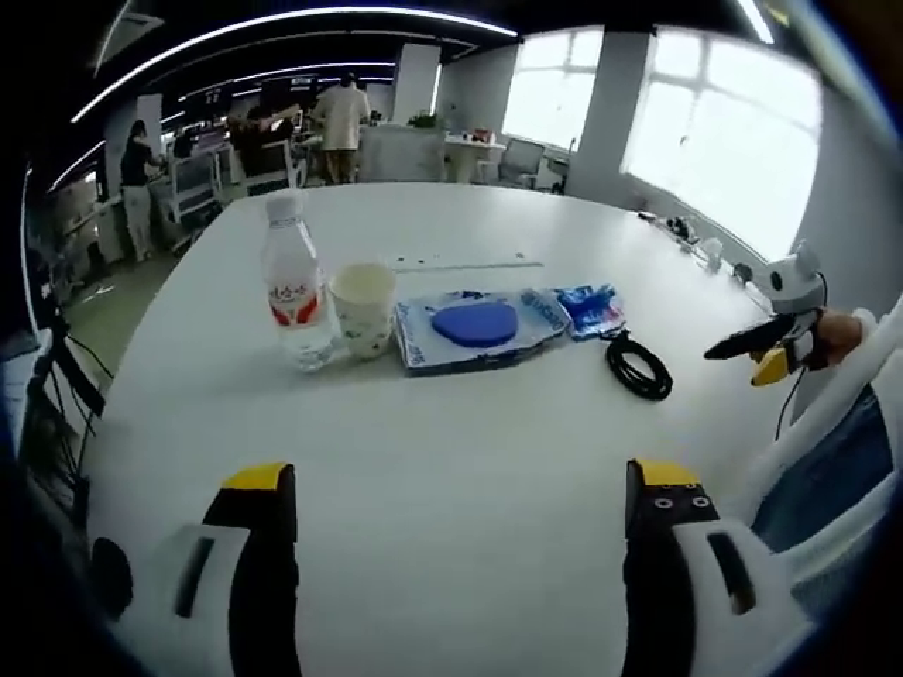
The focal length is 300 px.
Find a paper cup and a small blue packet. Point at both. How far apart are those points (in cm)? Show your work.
Paper cup: pixel (361, 288), depth ~ 27.2 cm
Small blue packet: pixel (594, 309), depth ~ 42.2 cm
Difference across the image ~ 29.9 cm
Depth difference = 42.2 - 27.2 = 15.0 cm
Distance = sqrt(difference across the image**2 + depth difference**2) = sqrt(29.9**2 + 15.0**2) = 33.5 cm
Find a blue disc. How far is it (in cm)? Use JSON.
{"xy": [481, 325], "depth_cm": 35.2}
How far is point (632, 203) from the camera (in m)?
2.191
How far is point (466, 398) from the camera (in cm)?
28.4
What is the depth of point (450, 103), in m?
4.541
